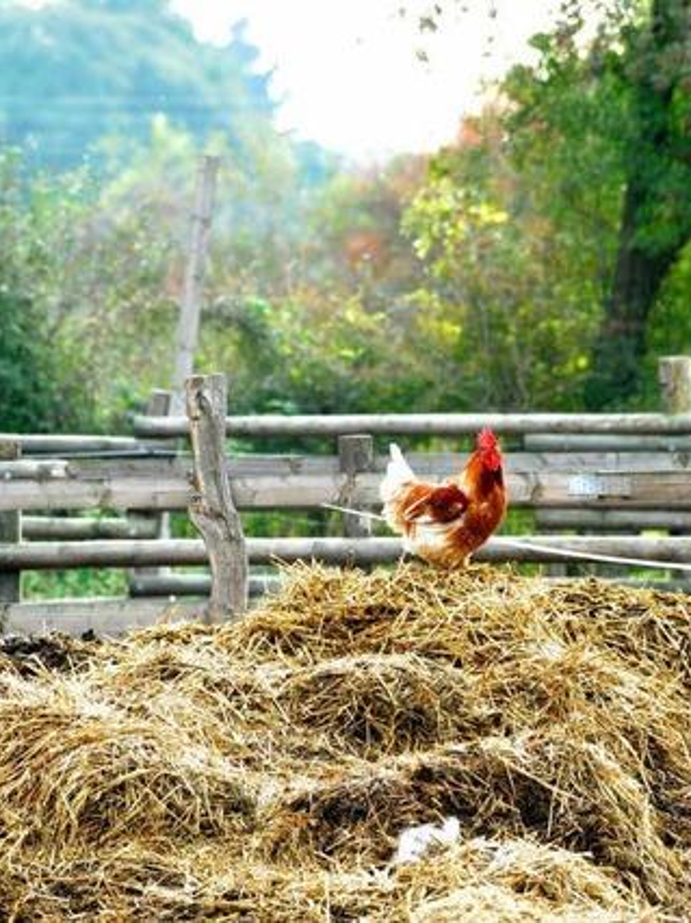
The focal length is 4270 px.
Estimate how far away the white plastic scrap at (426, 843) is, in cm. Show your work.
Endpoints: (394, 850), (461, 832)
Physical size ≈ 17.7 cm
Size in pixels = √((461 − 394)² + (850 − 832)²) = 69 px
Depth = focal length × physical size ÷ size in pixels = 4270 × 17.7 ÷ 69 = 1095.3 cm
